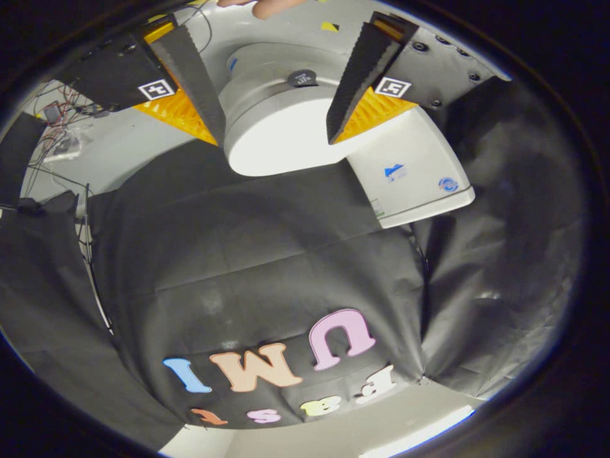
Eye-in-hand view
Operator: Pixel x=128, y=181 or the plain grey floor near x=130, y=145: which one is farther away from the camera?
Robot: pixel x=128, y=181
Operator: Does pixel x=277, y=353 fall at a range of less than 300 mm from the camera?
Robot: no
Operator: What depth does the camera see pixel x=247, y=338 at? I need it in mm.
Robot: 699 mm
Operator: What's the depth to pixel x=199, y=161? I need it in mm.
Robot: 737 mm
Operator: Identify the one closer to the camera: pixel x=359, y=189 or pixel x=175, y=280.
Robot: pixel x=175, y=280
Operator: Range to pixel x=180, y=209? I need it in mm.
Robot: 702 mm
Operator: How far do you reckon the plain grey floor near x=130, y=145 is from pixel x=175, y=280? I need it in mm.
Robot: 647 mm
